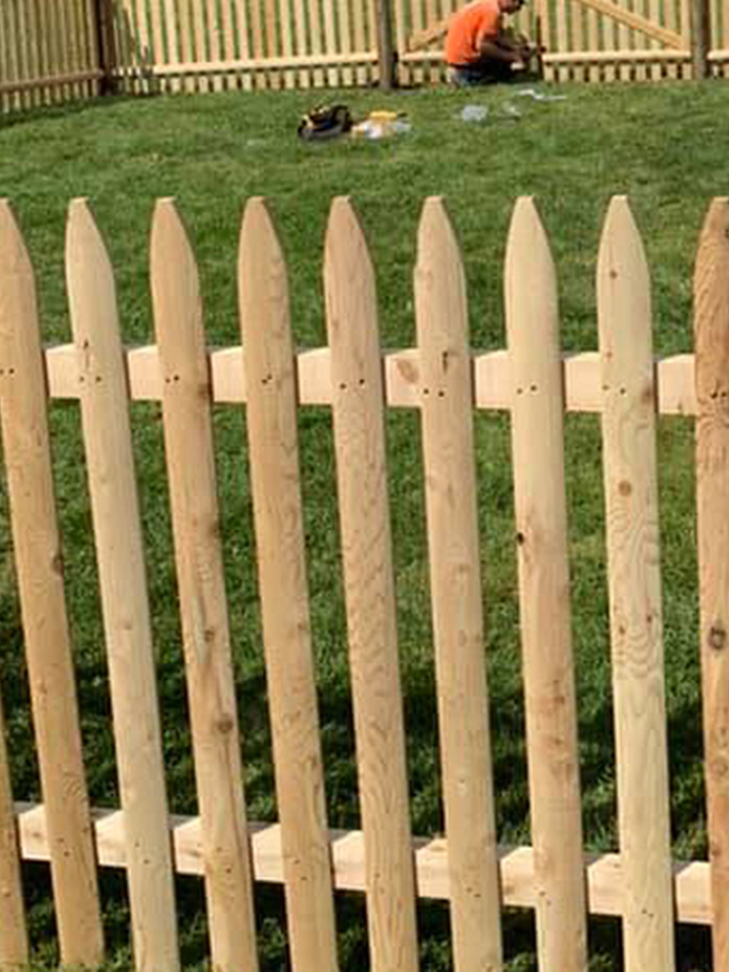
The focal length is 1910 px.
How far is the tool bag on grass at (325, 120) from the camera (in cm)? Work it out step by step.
Edges: (296, 128), (353, 117)
True span ≈ 40.6 cm
Apparent span = √((353 − 296)² + (128 − 117)²) = 58 px
Depth = focal length × true span / apparent span = 1910 × 40.6 / 58 = 1337.0 cm
